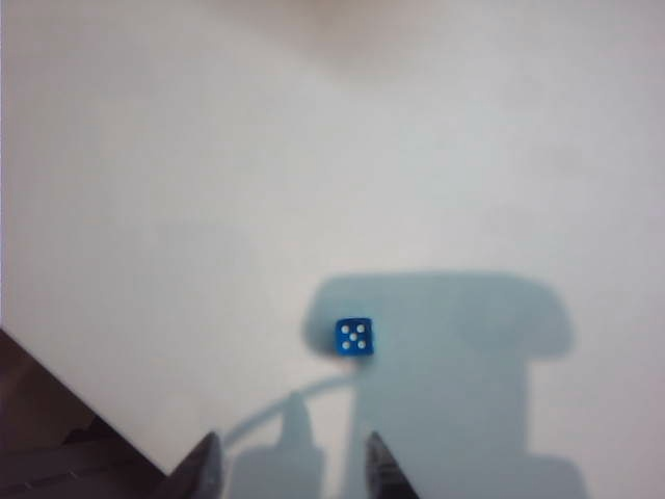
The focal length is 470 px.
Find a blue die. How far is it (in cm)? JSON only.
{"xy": [354, 340], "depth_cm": 14.6}
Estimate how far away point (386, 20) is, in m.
0.179
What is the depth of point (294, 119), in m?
0.176
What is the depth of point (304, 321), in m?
0.160
